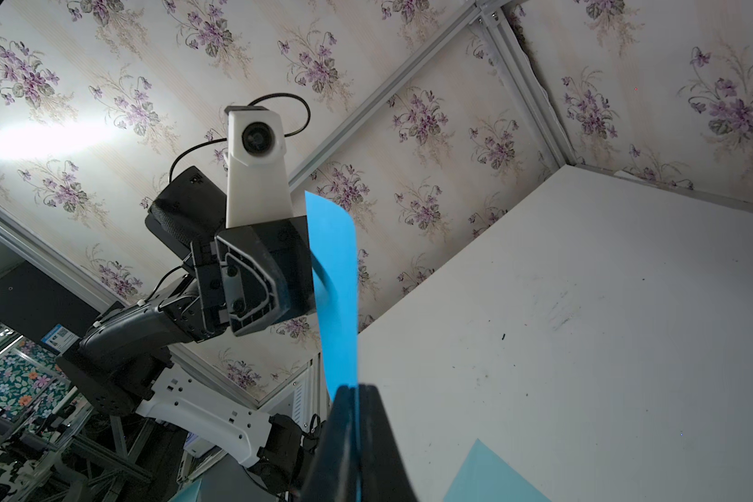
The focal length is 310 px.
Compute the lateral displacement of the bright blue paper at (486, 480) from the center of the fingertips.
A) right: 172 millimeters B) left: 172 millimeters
A)
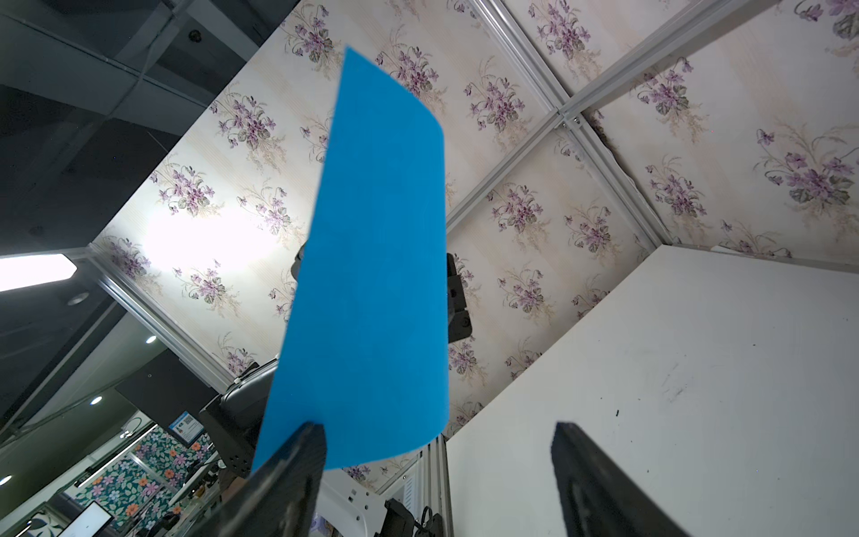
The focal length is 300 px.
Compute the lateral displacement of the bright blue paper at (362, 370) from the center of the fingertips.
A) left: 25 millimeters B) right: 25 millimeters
A)
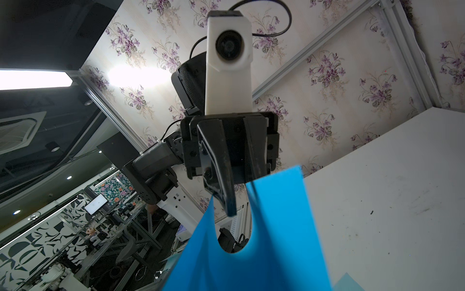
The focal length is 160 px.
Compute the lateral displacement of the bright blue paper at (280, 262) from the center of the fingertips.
Right: 19 millimeters.
